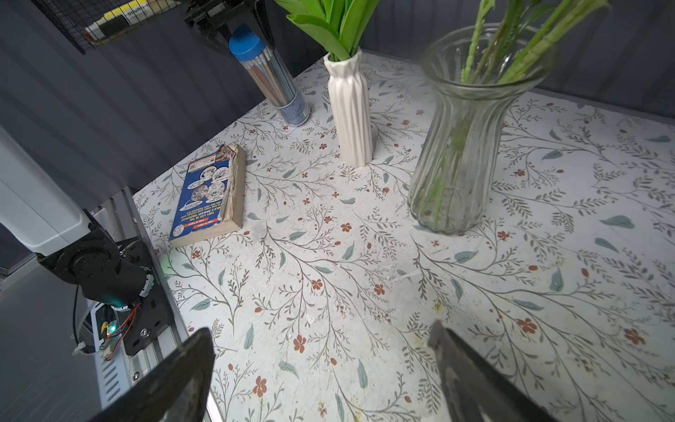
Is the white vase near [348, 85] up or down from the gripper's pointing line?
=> up
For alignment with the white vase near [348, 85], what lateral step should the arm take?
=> 0.026 m to the right
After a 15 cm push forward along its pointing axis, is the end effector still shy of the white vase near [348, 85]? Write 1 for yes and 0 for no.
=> 1
